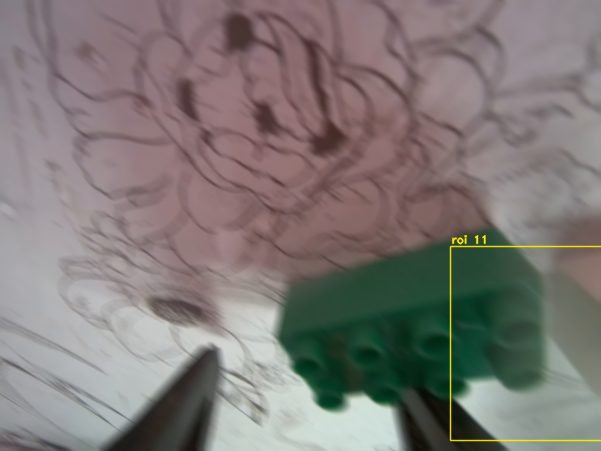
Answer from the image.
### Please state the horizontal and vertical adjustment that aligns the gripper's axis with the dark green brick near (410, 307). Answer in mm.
The offset is 26 mm right and 42 mm up.

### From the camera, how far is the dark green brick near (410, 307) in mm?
Approximately 63 mm.

